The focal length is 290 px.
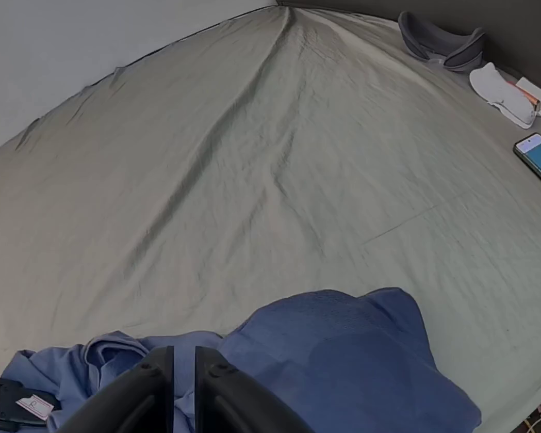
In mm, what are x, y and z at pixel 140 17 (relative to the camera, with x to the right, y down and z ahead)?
(-505, -897, 1020)

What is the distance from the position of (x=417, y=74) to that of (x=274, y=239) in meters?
0.402

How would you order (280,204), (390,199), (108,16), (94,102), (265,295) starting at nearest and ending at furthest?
(265,295) < (390,199) < (280,204) < (94,102) < (108,16)

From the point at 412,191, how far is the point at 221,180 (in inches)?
9.22

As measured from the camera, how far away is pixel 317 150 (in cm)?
37.7

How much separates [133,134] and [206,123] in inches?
7.41

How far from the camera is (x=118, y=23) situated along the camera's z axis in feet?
3.262

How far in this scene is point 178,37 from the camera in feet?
3.769

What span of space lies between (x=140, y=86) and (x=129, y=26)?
52.3 centimetres

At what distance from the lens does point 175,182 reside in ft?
1.324

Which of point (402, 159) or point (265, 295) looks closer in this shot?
point (265, 295)

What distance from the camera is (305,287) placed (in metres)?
0.259

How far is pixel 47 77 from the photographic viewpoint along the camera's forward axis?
38.56 inches

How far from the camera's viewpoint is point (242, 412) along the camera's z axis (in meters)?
0.065

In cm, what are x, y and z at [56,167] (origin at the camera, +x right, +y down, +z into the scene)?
(-52.8, -13.4, 59.4)

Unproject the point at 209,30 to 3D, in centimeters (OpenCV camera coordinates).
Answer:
(-21.0, -80.9, 109.9)

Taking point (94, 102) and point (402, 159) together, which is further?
point (94, 102)

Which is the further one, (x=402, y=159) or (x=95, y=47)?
(x=95, y=47)

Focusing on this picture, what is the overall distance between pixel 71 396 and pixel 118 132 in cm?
58.6

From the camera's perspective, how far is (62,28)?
884 millimetres

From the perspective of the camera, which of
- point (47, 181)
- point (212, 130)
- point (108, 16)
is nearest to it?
point (212, 130)

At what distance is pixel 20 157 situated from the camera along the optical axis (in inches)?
31.20

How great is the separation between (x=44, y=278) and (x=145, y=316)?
0.217 meters
